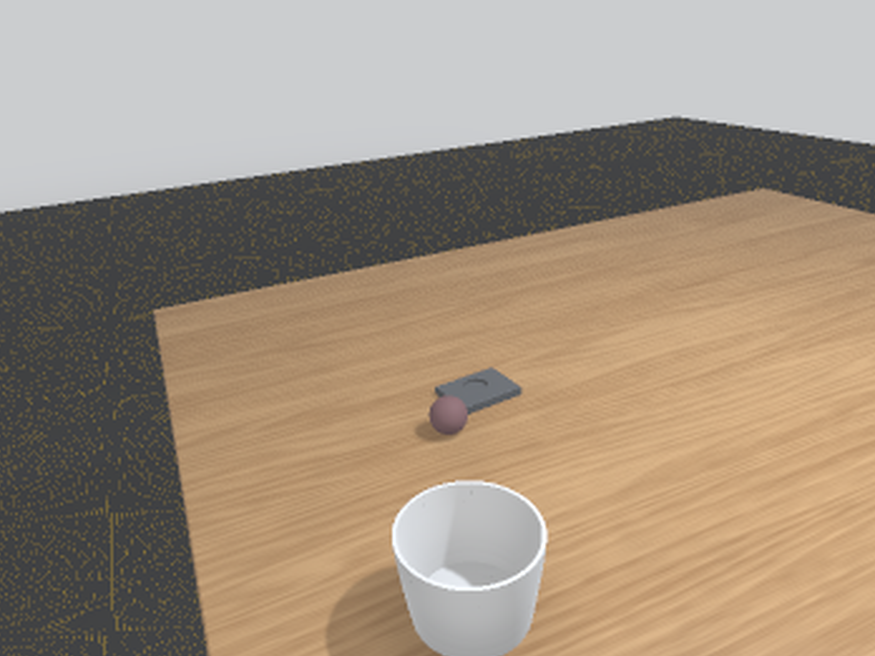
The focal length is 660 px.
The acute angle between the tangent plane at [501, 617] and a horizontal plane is 83°.
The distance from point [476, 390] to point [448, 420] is 95 mm.
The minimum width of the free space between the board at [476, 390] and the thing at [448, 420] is 12 mm.
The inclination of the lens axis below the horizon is 25°.
